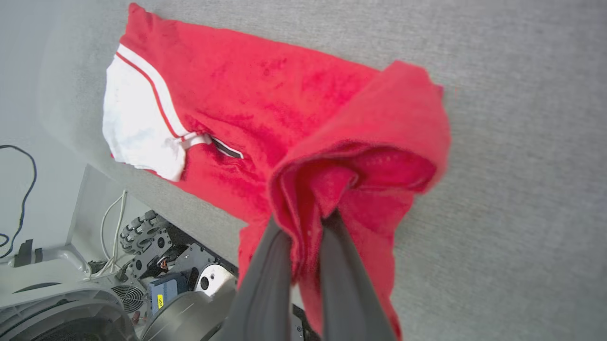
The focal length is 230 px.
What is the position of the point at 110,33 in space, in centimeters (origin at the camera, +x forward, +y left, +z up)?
(31.8, 27.2, 19.0)

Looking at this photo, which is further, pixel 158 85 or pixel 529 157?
pixel 158 85

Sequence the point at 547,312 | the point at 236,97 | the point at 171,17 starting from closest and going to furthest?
1. the point at 547,312
2. the point at 236,97
3. the point at 171,17

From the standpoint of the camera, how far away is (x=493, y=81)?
0.446 ft

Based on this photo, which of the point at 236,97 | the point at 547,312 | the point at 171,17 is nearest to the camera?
the point at 547,312

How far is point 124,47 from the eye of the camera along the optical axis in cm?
25.3

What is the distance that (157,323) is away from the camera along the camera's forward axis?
35.1 centimetres

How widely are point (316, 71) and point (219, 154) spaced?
0.371 feet

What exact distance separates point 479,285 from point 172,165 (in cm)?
26.0

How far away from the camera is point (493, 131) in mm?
135

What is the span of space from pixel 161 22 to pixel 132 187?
0.667ft

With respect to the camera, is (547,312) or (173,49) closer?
(547,312)

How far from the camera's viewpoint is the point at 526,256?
0.129 metres

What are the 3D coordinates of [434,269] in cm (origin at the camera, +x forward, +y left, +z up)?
(14.9, -8.6, -6.7)

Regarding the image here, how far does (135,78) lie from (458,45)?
11.62 inches

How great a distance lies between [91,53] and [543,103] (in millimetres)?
522

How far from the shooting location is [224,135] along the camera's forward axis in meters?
0.201

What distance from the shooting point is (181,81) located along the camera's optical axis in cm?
22.8

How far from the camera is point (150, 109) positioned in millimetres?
233

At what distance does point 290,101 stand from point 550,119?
16.3 centimetres

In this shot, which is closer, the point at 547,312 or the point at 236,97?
the point at 547,312

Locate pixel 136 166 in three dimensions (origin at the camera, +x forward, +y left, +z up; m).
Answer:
(0.263, 0.189, 0.001)

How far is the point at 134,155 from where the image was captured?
25.4 cm
